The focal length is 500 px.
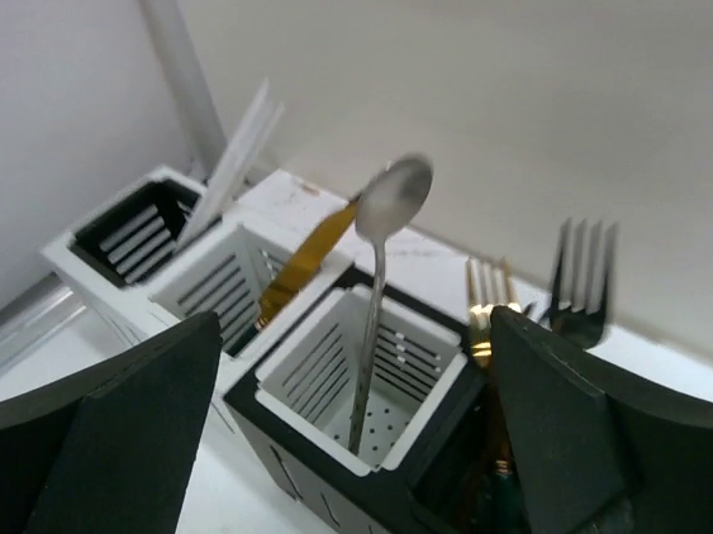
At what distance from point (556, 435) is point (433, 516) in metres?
0.127

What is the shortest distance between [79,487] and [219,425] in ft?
0.951

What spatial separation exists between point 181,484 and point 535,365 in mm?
87

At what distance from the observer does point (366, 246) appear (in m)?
0.490

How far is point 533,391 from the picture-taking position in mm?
108

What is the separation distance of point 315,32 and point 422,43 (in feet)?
0.349

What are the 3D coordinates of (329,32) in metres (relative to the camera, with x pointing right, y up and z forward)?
(-0.021, 0.189, 0.398)

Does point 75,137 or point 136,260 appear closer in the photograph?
point 136,260

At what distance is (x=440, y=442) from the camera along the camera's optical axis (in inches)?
8.76

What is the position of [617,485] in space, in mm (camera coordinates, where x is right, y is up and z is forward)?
(38, -32, 72)

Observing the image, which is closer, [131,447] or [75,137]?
[131,447]

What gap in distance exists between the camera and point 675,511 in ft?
0.196

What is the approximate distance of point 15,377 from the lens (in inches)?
16.84

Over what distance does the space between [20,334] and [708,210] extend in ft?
1.884

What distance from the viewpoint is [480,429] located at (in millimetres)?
244

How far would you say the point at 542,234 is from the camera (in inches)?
15.61

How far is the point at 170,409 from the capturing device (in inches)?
4.47

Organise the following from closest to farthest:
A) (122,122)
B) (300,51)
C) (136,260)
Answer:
1. (136,260)
2. (300,51)
3. (122,122)

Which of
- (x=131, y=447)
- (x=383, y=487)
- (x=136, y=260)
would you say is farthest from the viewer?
(x=136, y=260)

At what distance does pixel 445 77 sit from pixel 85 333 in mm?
375

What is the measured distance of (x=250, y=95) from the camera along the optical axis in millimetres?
531

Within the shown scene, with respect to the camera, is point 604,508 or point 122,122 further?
point 122,122

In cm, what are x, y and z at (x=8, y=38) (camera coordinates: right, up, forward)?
(-32.0, 21.0, 46.0)
